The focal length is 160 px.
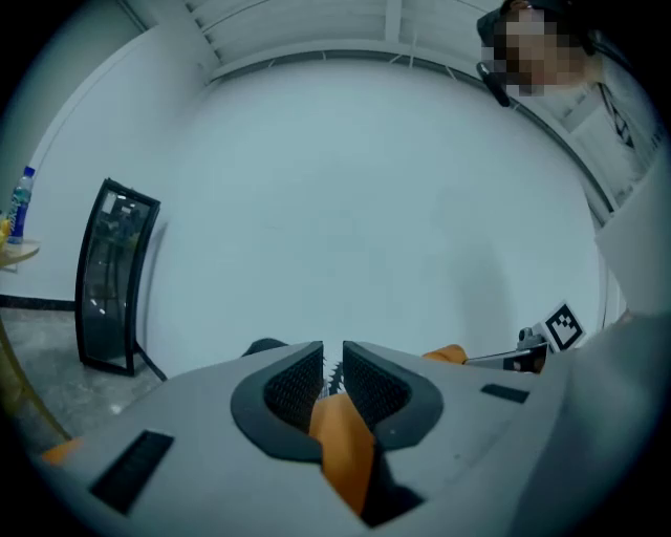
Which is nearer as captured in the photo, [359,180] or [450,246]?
[450,246]

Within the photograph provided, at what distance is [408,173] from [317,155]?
1.235ft

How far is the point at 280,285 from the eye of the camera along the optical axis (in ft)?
1.672

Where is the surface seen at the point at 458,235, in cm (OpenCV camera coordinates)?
(44.0, -10.5, 47.8)

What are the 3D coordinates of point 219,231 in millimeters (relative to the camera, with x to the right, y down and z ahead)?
(-491, -142, 572)

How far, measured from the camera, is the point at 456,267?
46.3 centimetres

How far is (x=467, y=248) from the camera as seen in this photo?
46.8 centimetres

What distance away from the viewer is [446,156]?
527mm

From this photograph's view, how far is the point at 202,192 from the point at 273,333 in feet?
2.540

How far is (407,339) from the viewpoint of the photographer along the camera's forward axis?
44.5 cm

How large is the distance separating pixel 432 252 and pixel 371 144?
509 millimetres

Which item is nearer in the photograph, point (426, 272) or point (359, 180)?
point (426, 272)

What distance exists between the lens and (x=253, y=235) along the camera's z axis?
0.550 meters

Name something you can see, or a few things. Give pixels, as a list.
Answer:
- orange cushion fabric (345, 452)

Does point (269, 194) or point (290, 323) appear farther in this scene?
point (269, 194)

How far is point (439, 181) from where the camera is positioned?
51.3 cm

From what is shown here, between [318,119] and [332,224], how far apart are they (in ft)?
1.999

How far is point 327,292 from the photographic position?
1.613 ft
